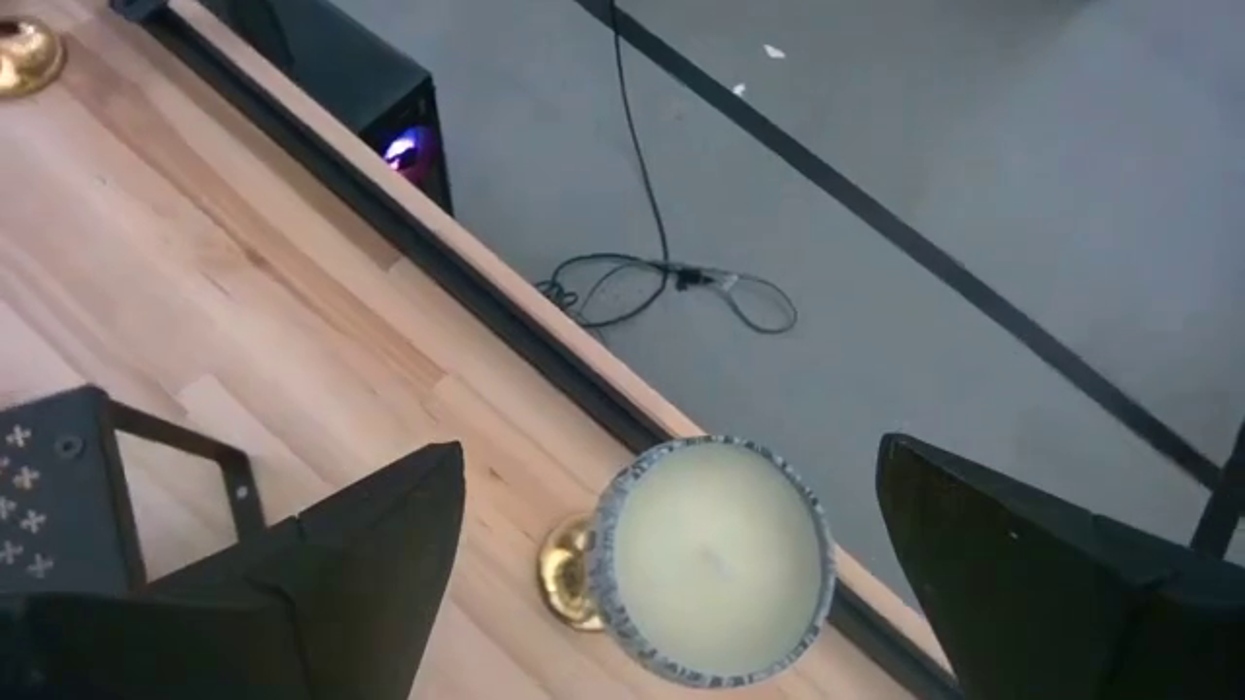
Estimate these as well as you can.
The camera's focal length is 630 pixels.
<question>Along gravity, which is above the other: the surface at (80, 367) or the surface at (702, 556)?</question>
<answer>It's the surface at (702, 556).</answer>
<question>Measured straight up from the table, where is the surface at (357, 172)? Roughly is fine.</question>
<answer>Its height is 19 mm.</answer>
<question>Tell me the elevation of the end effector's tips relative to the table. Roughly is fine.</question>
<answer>The tips are 277 mm up.</answer>
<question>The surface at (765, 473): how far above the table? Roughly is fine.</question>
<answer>It's 226 mm up.</answer>
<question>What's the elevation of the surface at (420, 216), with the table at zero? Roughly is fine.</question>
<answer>It's 17 mm up.</answer>
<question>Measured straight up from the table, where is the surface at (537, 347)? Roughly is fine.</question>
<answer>Its height is 15 mm.</answer>
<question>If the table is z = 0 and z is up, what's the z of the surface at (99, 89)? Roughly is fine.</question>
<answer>It's 0 mm up.</answer>
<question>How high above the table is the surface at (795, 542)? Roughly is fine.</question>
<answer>Its height is 225 mm.</answer>
